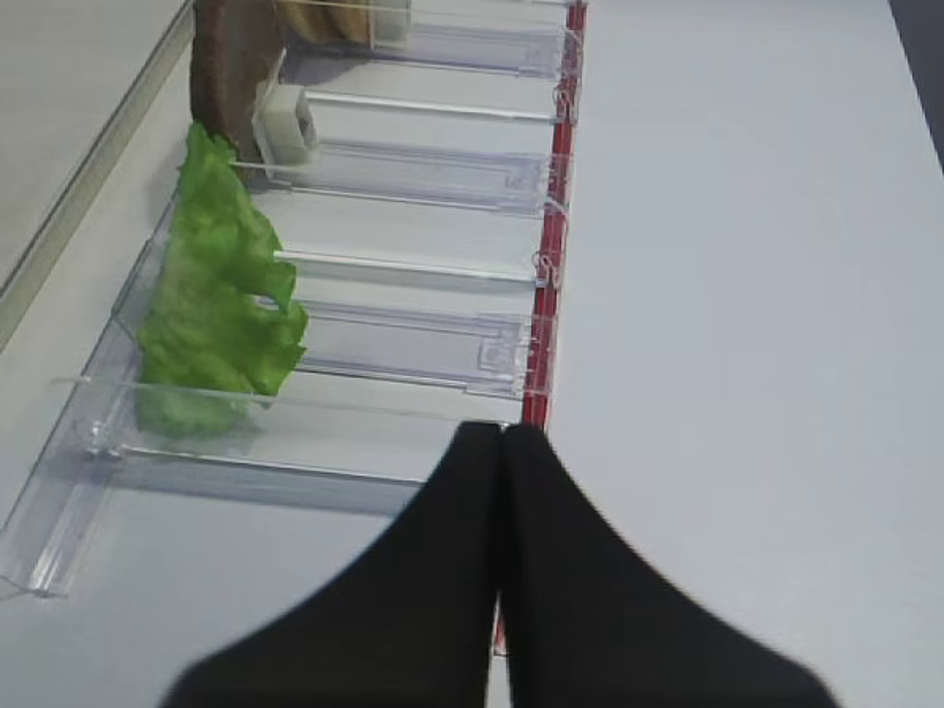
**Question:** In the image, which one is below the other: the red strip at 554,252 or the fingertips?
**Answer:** the fingertips

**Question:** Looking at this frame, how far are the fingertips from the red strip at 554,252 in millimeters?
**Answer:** 258 millimetres

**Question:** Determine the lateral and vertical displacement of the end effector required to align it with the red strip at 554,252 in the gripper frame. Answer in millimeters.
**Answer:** right 23 millimetres, then down 46 millimetres

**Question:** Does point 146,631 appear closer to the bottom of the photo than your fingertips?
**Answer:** yes

